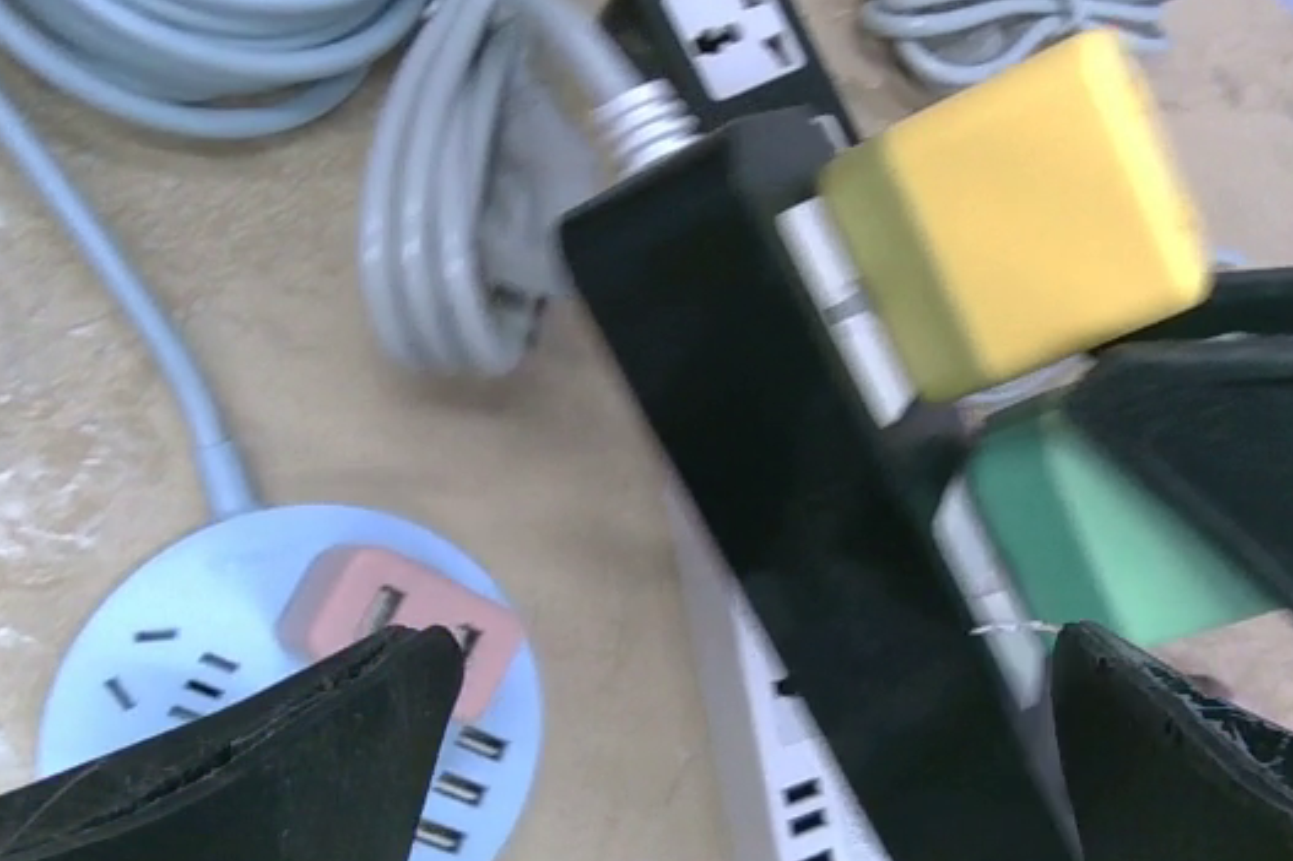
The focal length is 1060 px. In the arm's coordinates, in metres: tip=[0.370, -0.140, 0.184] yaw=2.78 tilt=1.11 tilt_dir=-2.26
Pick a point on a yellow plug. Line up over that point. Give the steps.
Yellow plug: pixel (1012, 214)
Going straight down, the gripper lands at: (511, 652)
Error right in the picture ≈ 0.020 m
Error up in the picture ≈ 0.057 m
Picture right, in the arm's axes = (cos(yaw), sin(yaw)) = (cos(2.78), sin(2.78)) = (-0.935, 0.354)
Picture up, in the arm's axes = (-sin(yaw), cos(yaw)) = (-0.354, -0.935)
Move = error right * picture right + error up * picture up = 0.020 * (-0.935, 0.354) + 0.057 * (-0.354, -0.935) = (-0.039, -0.046) m
Goal = tip + move = (0.370, -0.140) + (-0.039, -0.046) = (0.331, -0.186) m
Length of the move = sqrt((-0.039)^2 + (-0.046)^2) = 0.060 m
Already lined up (within 0.02 m)? 0.060 >= 0.02, so no
